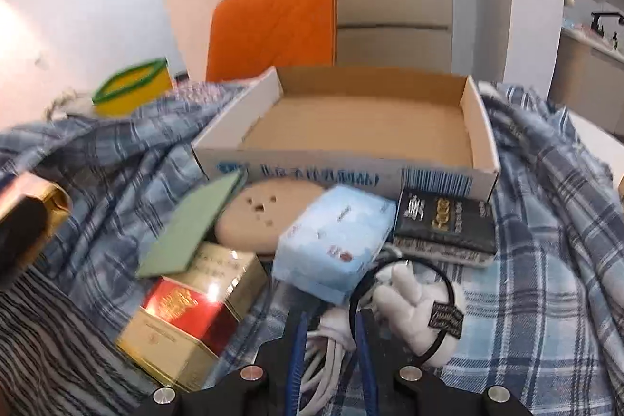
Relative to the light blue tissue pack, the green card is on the left in the image.
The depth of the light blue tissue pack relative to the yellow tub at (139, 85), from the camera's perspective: closer.
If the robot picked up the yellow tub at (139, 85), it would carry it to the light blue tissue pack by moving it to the right in the frame.
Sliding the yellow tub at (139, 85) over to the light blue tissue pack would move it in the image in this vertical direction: down.
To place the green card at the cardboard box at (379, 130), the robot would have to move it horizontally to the right in the image.
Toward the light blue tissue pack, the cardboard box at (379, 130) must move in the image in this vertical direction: down.
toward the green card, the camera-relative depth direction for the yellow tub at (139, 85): closer
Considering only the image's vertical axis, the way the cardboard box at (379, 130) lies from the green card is up.
